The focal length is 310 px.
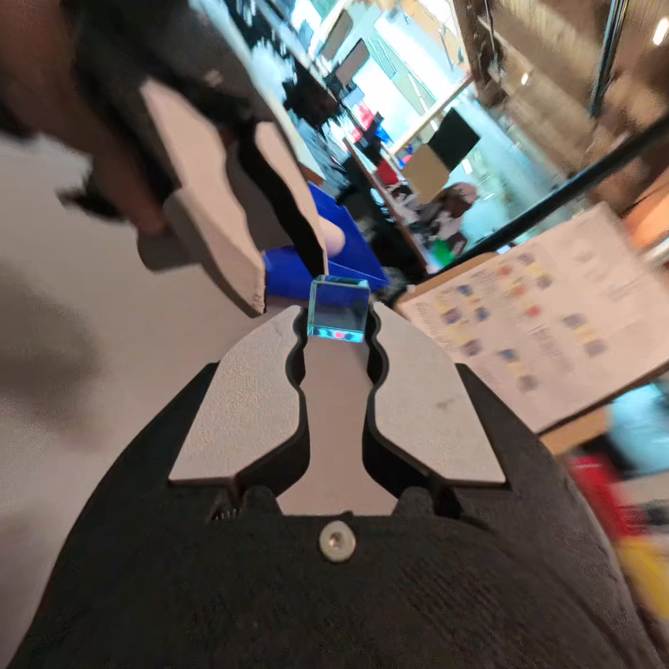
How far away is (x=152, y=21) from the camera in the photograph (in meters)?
0.115

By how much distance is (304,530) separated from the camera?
5.2 cm

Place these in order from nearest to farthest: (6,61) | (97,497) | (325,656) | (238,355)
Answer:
(325,656) < (97,497) < (238,355) < (6,61)

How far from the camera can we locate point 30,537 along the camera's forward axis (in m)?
0.167

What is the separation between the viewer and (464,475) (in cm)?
6.4

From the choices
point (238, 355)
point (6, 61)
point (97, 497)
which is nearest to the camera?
point (97, 497)

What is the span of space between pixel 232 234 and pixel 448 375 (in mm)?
95

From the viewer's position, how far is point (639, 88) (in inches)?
131.15

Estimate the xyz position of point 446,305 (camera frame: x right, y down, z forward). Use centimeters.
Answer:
(19.9, -5.3, 53.9)

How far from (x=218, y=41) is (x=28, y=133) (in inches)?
4.13

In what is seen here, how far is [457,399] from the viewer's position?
8.2cm

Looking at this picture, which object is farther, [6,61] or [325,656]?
[6,61]

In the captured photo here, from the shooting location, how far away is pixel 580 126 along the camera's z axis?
15.752 ft

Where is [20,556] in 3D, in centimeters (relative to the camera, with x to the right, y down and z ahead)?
(-16.1, 11.4, 16.1)

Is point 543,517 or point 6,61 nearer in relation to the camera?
point 543,517

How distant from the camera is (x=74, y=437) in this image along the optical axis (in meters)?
0.201

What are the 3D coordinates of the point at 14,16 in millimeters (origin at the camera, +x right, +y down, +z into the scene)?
(-125, -125, 117)

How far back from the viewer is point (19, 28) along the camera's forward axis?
0.118 m

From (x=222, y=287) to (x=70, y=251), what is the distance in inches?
9.27

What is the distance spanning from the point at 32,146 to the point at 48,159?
0.015 meters

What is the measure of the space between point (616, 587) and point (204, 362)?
311mm

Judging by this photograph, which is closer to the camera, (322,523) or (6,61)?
(322,523)

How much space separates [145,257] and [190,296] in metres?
0.208
